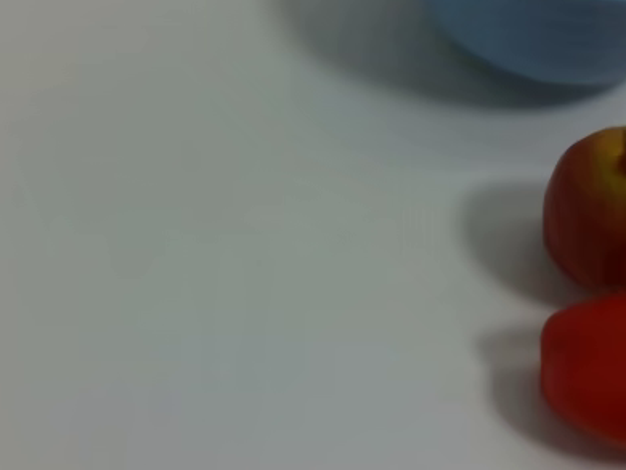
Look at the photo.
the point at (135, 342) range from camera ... 16.1 inches.
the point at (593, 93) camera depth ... 21.1 inches.
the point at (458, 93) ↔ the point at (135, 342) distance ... 9.0 inches.
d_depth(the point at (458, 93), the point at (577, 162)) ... 4.4 inches.
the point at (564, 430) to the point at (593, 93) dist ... 8.4 inches.
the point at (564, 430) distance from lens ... 15.7 inches.
